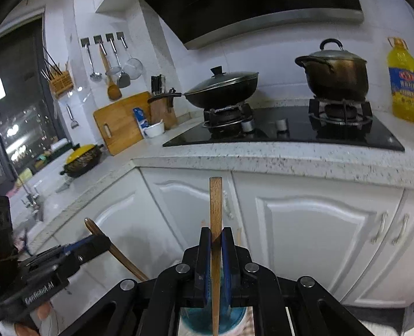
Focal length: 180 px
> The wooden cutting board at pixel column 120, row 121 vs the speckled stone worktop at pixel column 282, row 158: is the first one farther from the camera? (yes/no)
yes
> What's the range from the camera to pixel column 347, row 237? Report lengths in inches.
Estimated at 13.0 inches.
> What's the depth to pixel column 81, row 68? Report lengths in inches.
That's 28.0 inches.
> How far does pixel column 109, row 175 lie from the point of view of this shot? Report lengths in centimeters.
I'd estimate 60.1 centimeters.
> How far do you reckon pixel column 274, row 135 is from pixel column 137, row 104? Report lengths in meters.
The distance is about 0.862 meters.
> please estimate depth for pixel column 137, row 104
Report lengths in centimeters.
That's 97.7 centimeters.
